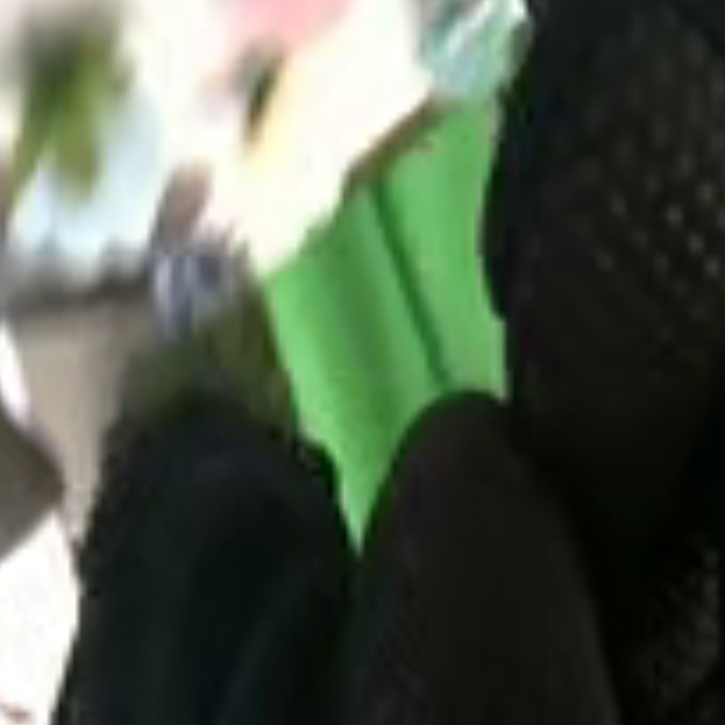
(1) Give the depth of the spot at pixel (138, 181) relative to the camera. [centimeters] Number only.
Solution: 25.9
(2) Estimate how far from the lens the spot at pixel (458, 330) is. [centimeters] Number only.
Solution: 146.3
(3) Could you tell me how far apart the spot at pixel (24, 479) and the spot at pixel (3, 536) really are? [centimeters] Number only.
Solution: 10.0
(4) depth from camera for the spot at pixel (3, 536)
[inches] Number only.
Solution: 93.7
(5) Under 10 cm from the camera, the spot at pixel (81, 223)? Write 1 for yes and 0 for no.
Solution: 0
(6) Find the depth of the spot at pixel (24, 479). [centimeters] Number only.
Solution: 242.1
